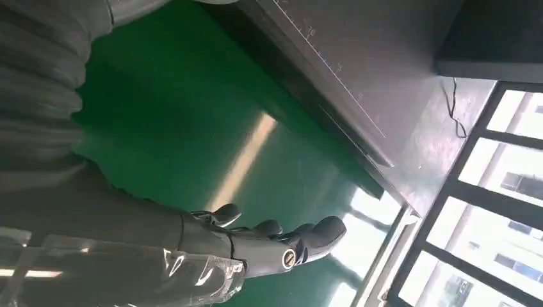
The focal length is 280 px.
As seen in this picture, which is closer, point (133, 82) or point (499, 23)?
point (133, 82)

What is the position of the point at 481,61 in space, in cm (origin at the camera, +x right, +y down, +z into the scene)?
(27.2, -12.2, 35.5)

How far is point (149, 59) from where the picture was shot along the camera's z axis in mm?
236

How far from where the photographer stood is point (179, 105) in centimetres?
26.4

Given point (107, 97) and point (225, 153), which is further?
point (225, 153)

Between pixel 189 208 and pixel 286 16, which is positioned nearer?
pixel 286 16

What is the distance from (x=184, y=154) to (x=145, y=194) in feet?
0.175

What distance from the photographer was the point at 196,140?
285mm

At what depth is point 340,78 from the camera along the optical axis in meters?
0.278

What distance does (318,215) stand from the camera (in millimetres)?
467

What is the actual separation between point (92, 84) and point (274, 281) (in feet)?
1.209

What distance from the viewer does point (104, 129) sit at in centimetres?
22.9

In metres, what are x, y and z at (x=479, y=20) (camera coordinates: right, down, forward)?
(0.283, -0.185, 0.374)

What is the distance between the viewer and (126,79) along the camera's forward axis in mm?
229

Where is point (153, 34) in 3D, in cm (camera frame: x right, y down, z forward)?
(-10.0, -10.2, 23.2)

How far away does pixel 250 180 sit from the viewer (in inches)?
13.70

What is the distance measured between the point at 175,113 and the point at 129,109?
1.57 inches

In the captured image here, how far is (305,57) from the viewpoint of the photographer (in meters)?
0.243

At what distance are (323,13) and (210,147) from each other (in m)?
0.169

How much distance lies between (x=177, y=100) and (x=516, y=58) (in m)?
0.399

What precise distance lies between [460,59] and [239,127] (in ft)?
1.023
